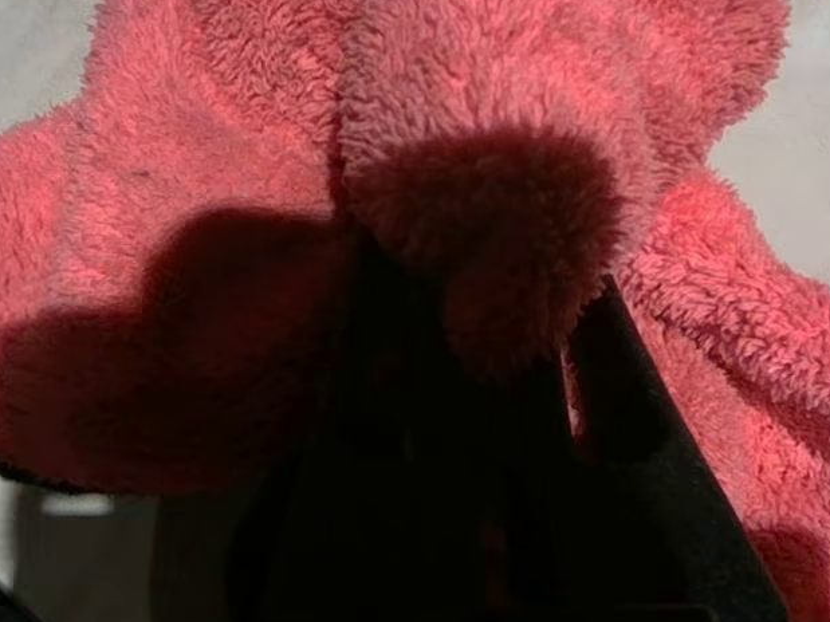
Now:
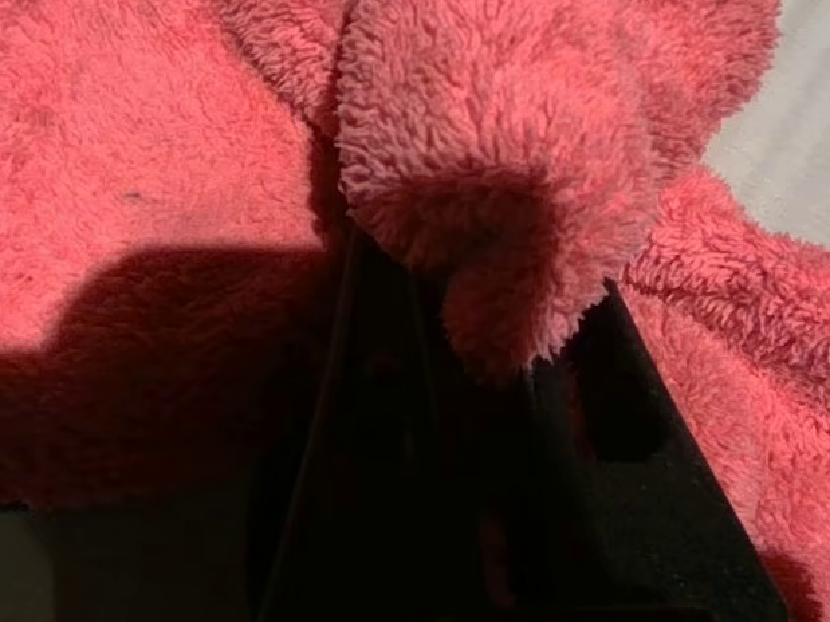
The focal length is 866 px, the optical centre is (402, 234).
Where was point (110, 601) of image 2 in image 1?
out of view
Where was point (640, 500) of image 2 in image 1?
on the gripper
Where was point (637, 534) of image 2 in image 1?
on the gripper
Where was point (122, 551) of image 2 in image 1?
out of view
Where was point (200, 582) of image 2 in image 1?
out of view
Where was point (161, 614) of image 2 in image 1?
out of view
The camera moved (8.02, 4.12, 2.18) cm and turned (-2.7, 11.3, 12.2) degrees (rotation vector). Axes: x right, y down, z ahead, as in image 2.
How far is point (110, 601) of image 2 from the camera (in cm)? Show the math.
Match in image 1: out of view, so can't triangulate
Depth by eye ≈ 12.9 cm
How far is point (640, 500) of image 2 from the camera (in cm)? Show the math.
Match in image 1: it moves with the camera, so can't triangulate
Depth by eye ≈ 8.0 cm
